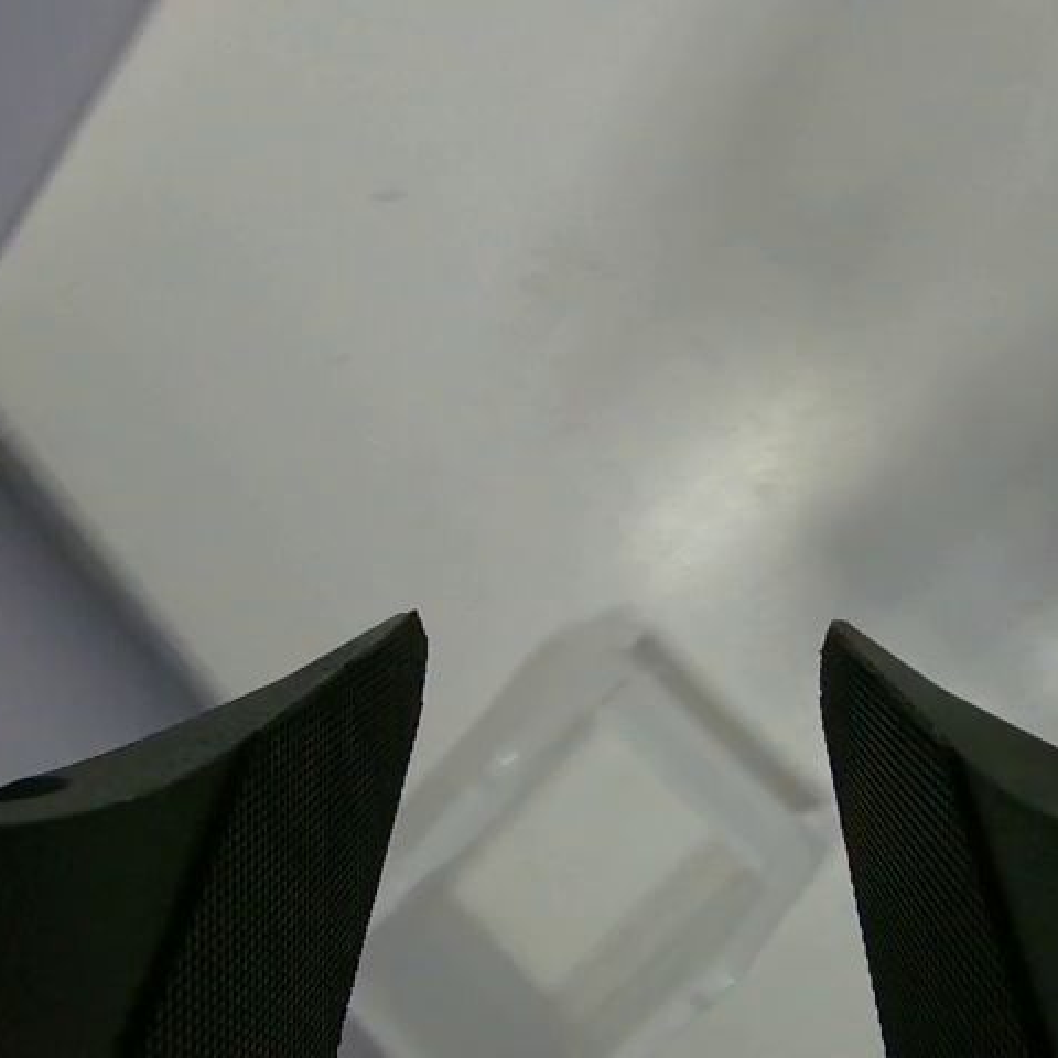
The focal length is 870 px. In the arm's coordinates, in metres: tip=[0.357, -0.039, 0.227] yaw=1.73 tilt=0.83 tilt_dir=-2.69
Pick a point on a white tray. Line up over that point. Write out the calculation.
White tray: at (578, 869)
Spot straight below the gripper: (801, 531)
Error right in the picture: about -0.099 m
Error up in the picture: about -0.163 m
Picture right, in the arm's axes = (cos(yaw), sin(yaw)) = (cos(1.73), sin(1.73)) = (-0.159, 0.987)
Picture up, in the arm's axes = (-sin(yaw), cos(yaw)) = (-0.987, -0.159)
Move = error right * picture right + error up * picture up = -0.099 * (-0.159, 0.987) + (-0.163) * (-0.987, -0.159) = (0.177, -0.072) m
Goal = tip + move = (0.357, -0.039) + (0.177, -0.072) = (0.534, -0.111) m
Length of the move = sqrt(0.177^2 + (-0.072)^2) = 0.191 m
Lined up to begin with (within 0.02 m)? 0.191 >= 0.02, so no
